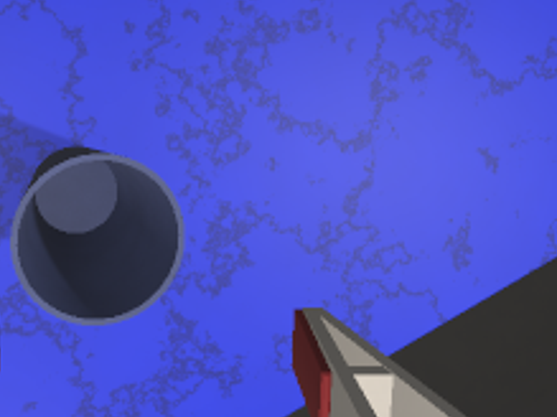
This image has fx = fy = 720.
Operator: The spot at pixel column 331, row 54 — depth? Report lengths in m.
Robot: Around 0.466 m
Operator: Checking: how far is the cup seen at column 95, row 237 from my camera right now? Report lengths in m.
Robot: Around 0.417 m
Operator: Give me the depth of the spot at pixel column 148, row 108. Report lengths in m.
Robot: Around 0.430 m
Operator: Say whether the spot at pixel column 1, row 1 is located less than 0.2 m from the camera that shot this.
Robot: No
